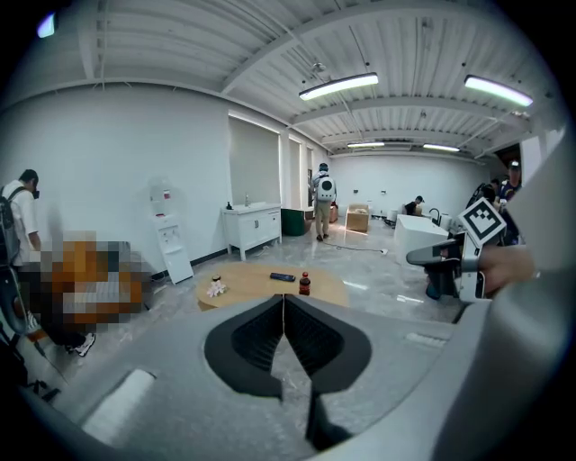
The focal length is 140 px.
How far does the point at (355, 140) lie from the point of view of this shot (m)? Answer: 3.56 metres.
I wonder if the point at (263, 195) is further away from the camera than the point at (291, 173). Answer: No
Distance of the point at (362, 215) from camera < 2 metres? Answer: No
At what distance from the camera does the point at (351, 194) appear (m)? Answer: About 5.11 metres from the camera.
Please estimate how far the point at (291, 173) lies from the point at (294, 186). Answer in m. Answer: ~0.42 metres
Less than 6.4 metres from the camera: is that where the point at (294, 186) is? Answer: Yes
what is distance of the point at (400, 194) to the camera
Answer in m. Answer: I'd estimate 4.00 metres.
